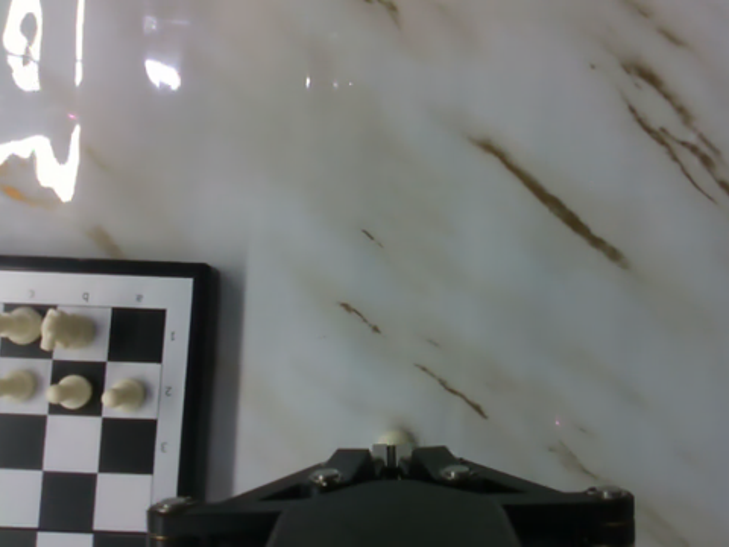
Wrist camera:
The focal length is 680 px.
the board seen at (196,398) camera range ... 0.294m
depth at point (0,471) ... 0.292m
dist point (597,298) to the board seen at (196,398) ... 0.180m
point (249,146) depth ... 0.316m
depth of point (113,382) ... 0.293m
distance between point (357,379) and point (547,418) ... 0.086m
